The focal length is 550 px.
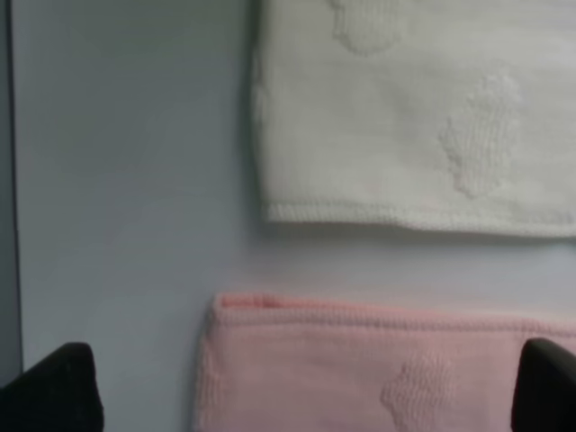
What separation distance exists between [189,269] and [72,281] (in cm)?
4.2

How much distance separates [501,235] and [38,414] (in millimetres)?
157

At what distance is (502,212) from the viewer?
0.192 m

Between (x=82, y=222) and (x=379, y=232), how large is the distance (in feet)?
0.343

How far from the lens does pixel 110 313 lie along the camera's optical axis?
201 mm

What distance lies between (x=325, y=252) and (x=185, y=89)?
74 millimetres

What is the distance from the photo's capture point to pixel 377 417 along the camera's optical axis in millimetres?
208

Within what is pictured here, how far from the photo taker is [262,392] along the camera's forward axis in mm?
201

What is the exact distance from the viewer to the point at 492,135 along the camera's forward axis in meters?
0.185

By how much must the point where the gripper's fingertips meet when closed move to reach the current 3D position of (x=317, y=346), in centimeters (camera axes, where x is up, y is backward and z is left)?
(-1.7, -7.9, -0.7)

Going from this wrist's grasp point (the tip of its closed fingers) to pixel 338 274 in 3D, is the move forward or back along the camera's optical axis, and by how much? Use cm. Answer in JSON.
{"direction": "forward", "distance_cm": 7.8}

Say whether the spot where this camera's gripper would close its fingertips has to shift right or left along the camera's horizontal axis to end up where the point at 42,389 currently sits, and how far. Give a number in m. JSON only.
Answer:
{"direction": "left", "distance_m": 0.045}

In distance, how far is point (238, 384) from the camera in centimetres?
19.9

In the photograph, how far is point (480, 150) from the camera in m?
0.186

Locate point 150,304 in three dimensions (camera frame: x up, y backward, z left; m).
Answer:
(-0.031, -0.200, 0.051)

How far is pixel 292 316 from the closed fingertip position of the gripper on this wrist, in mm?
76

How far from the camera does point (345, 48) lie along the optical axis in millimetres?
176

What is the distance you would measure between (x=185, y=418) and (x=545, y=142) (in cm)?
16.4

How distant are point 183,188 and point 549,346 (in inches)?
4.94

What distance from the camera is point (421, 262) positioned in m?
0.198

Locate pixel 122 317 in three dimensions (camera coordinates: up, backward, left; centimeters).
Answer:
(-3.6, -20.1, 6.1)

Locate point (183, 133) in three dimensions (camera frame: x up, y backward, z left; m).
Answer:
(0.029, -0.187, 0.036)
